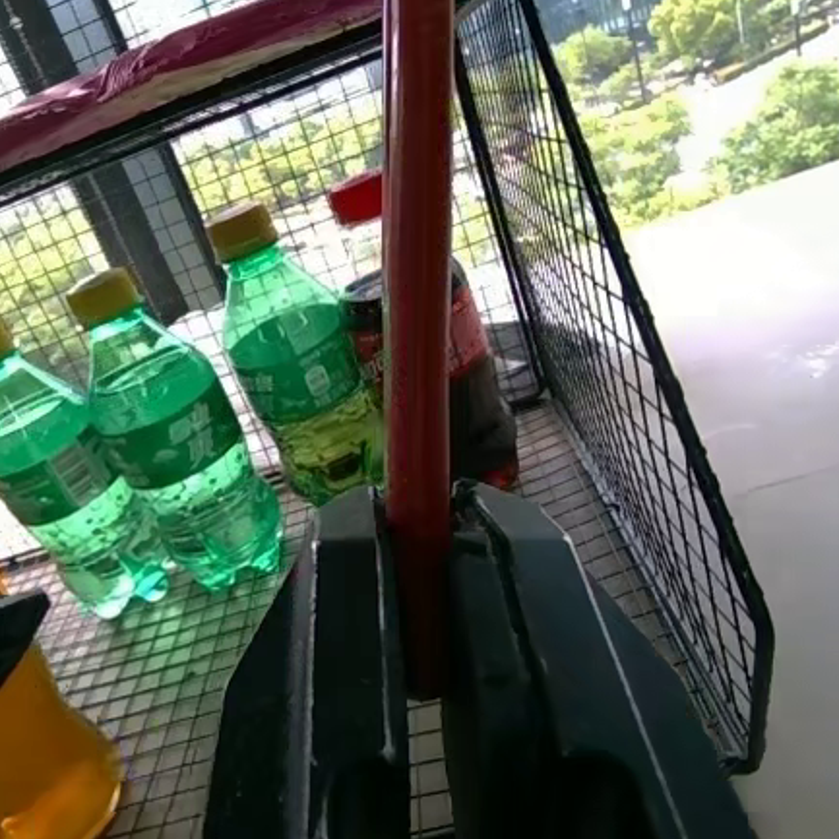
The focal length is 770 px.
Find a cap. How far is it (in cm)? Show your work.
Location: (239, 231)
Opposite edges: (212, 241), (270, 220)
Size in the image = sqrt((270 - 212)^2 + (241 - 220)^2) = 62 px
Actual size: about 2.8 cm
Distance from the camera = focal length * actual size / size in the image = 770 * 2.8 / 62 = 34.8 cm
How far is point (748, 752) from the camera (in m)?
0.19
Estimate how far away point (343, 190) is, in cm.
32.4
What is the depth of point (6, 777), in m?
0.25
